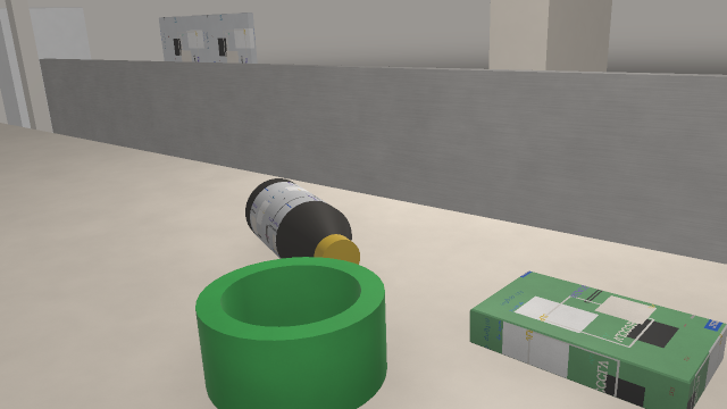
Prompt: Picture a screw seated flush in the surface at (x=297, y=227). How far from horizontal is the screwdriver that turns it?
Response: 36°

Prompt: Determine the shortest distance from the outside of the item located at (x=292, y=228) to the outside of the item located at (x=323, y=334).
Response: 0.03 m

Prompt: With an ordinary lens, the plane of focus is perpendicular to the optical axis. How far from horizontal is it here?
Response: 73°

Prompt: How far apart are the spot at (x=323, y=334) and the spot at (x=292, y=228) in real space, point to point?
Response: 0.16 m

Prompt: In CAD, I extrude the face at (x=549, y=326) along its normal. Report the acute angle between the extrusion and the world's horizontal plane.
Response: 90°

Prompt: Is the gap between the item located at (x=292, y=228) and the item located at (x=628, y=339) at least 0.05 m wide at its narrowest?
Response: Yes

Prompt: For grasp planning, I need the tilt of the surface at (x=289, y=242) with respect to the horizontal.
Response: 77°

